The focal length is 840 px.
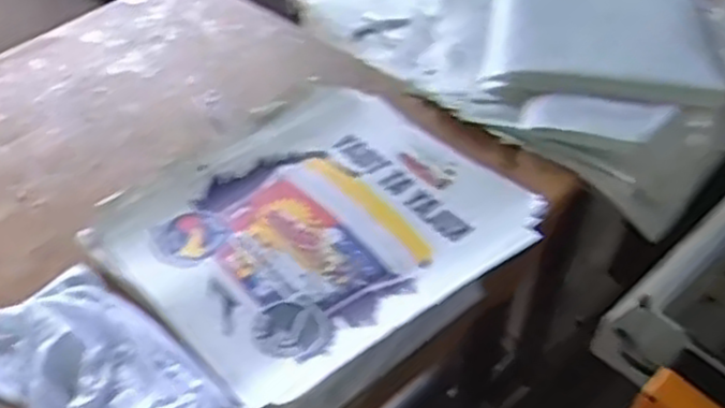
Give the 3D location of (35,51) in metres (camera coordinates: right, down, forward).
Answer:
(-0.457, -0.214, 1.181)

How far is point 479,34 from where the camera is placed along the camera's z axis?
126.0 centimetres

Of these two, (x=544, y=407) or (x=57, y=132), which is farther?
(x=544, y=407)

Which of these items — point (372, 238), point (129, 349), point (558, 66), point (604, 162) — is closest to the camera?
point (129, 349)

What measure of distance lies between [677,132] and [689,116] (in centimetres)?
2.7

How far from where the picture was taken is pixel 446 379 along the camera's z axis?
148.8 centimetres

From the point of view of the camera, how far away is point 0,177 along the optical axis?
1011mm

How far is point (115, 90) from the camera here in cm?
114.2

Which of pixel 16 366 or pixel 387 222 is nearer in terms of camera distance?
pixel 16 366

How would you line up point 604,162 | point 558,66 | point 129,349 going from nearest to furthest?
point 129,349, point 604,162, point 558,66

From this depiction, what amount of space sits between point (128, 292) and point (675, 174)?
27.74 inches

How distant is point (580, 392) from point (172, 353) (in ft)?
3.152

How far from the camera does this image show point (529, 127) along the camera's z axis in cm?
108.0

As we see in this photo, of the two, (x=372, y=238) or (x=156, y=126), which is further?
(x=156, y=126)

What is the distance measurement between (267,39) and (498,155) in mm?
381

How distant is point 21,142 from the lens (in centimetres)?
105.7

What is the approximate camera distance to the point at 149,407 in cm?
75.4

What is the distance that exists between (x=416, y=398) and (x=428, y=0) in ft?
2.259

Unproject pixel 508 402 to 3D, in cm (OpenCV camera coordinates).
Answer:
(27.1, 36.6, 153.3)

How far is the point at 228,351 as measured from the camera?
0.827 meters

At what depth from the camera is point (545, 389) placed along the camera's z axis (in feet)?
5.026

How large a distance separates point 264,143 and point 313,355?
32.2 cm

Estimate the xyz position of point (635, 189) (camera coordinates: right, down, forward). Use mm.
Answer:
(341, -18, 1039)
